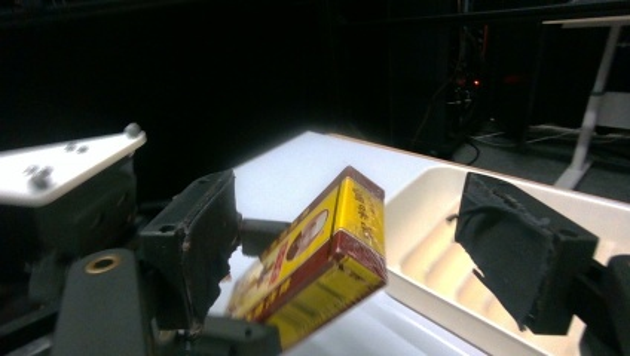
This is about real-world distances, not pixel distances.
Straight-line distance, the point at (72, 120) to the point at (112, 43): 24 cm.
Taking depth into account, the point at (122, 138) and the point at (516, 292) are 18 cm apart.
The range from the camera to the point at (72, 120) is 86 cm.
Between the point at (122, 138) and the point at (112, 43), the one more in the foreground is the point at (122, 138).
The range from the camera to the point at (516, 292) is 8 cm.
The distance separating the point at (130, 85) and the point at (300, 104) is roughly 79 cm.
